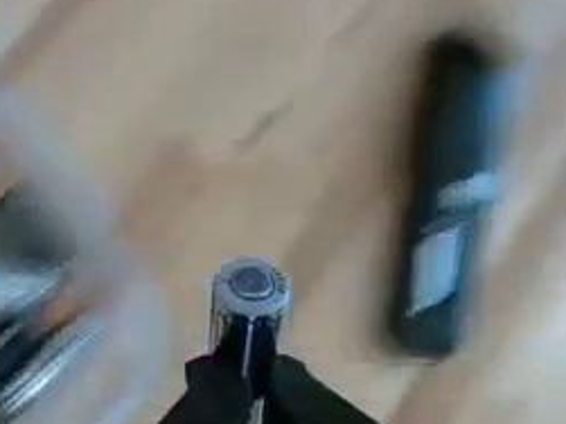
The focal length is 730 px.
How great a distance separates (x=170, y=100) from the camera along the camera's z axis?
27.2 cm

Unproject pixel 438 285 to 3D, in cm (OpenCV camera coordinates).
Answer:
(6.4, 3.1, 31.4)

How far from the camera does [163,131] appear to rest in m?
0.270

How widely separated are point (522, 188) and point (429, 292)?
0.081m

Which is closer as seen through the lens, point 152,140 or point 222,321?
point 222,321

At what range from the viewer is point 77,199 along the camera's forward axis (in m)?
0.255

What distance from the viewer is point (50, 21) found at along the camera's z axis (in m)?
0.249

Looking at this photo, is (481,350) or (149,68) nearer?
(149,68)

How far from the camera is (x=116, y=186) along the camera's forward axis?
26.2 cm

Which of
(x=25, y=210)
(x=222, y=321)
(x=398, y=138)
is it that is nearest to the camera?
(x=222, y=321)

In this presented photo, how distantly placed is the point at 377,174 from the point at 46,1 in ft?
0.494

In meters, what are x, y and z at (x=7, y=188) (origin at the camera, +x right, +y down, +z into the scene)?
(-0.094, -0.008, 0.240)

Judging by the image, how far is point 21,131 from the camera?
0.244 metres

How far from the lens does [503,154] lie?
1.157 ft

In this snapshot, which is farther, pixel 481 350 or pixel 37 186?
pixel 481 350

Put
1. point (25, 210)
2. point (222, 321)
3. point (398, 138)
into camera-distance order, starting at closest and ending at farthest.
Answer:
point (222, 321)
point (25, 210)
point (398, 138)

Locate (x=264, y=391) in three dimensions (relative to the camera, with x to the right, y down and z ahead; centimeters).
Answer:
(-0.3, 2.4, 9.5)

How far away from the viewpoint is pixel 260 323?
0.318ft

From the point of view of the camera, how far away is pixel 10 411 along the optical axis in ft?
0.788

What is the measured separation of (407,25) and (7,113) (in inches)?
6.75

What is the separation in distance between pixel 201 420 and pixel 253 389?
1.7 cm

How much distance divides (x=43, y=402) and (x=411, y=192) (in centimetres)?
17.2

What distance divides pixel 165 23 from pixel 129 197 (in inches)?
2.55
